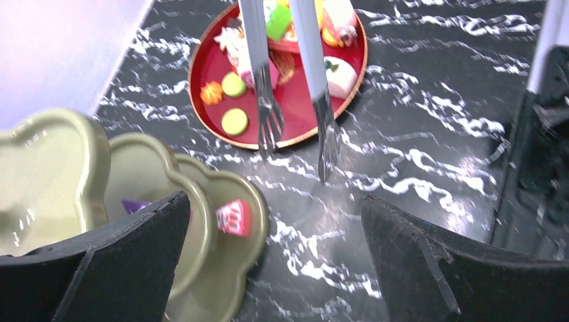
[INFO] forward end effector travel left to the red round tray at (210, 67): 39 cm
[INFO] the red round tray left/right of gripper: left
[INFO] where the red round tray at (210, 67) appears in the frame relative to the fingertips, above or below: above
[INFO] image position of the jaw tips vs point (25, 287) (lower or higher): higher
